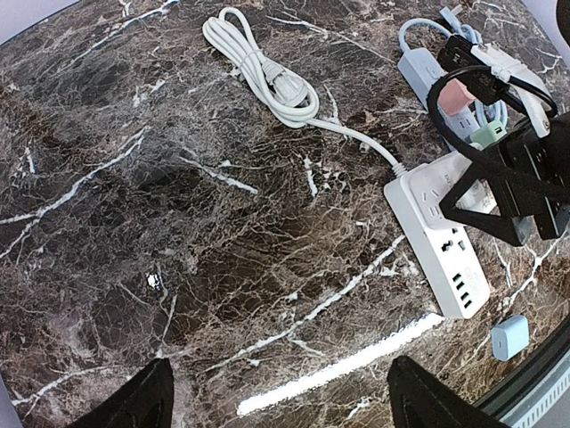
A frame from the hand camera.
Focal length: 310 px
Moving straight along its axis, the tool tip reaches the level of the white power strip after 172 mm.
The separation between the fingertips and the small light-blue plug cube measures 316 mm.
